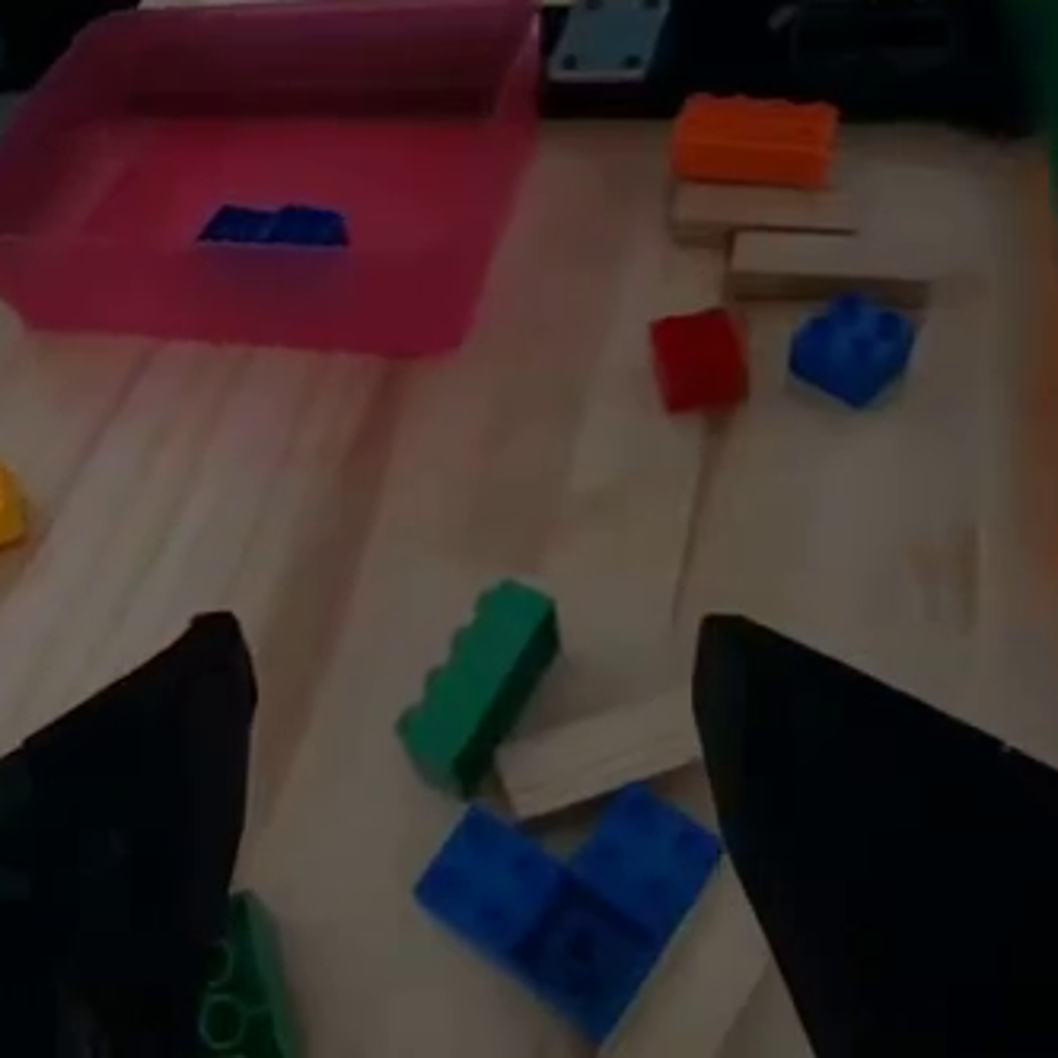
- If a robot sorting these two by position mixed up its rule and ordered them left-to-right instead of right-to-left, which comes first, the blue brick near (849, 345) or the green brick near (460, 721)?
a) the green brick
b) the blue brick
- a
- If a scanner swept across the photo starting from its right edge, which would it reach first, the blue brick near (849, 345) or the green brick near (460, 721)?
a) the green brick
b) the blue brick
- b
